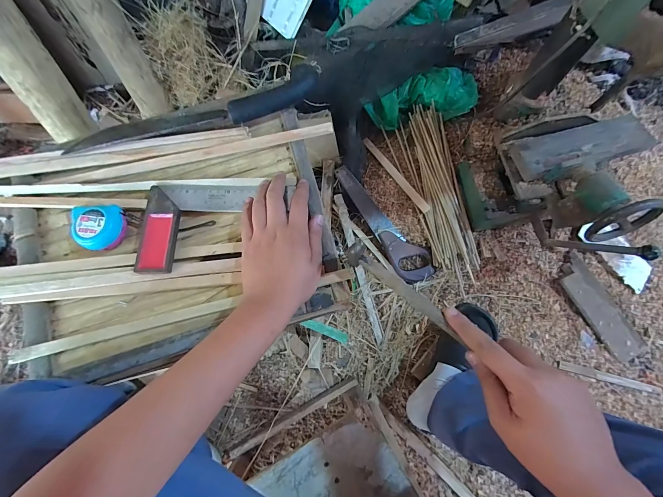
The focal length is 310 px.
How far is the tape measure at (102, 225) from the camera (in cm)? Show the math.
Opposite edges: (70, 228), (127, 228)
Physical size ≈ 7.3 cm
Size in pixels = 127 - 70 = 57 px
Depth = focal length · physical size / size in pixels = 310 · 7.3 / 57 = 39.7 cm
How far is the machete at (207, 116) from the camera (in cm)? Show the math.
Opposite edges: (63, 153), (318, 71)
Physical size ≈ 37.2 cm
Size in pixels = √((318 - 63)² + (153 - 71)²) = 268 px
Depth = focal length · physical size / size in pixels = 310 · 37.2 / 268 = 43.0 cm
